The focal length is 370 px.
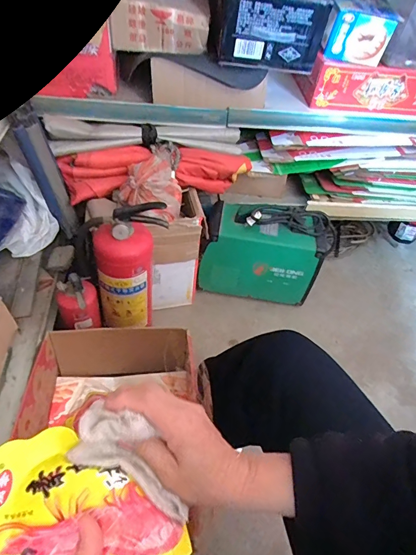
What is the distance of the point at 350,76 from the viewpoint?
3.324ft

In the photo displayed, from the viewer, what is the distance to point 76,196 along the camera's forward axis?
92.0cm

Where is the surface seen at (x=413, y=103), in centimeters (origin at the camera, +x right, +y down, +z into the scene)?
(64.2, -54.3, 110.2)

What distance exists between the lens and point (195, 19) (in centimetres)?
84.7

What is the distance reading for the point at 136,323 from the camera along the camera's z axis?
93.4cm

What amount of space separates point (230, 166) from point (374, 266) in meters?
0.713

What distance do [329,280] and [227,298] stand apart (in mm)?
365

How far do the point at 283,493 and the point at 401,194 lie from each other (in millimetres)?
1170

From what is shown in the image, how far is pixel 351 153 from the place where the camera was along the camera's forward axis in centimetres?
109.4

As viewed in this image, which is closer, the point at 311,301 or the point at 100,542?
the point at 100,542

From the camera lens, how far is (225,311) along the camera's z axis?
1149 mm

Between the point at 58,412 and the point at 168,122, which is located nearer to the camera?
the point at 58,412

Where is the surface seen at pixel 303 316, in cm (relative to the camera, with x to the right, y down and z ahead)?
(30.0, 12.2, 114.9)

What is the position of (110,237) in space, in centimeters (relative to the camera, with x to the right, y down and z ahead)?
(-20.6, -8.4, 77.9)

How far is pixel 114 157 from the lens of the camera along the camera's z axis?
3.092 ft

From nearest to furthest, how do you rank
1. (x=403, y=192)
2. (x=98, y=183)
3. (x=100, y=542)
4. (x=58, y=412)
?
1. (x=100, y=542)
2. (x=58, y=412)
3. (x=98, y=183)
4. (x=403, y=192)

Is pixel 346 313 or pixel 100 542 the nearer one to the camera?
pixel 100 542

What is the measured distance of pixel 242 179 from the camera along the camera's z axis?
4.059 ft

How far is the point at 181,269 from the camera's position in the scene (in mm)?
1018

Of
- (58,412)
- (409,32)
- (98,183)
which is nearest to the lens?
(58,412)

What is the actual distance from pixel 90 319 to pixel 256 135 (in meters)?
0.787

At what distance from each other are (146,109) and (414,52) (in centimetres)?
82.0

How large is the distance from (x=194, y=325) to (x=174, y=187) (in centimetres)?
42.8
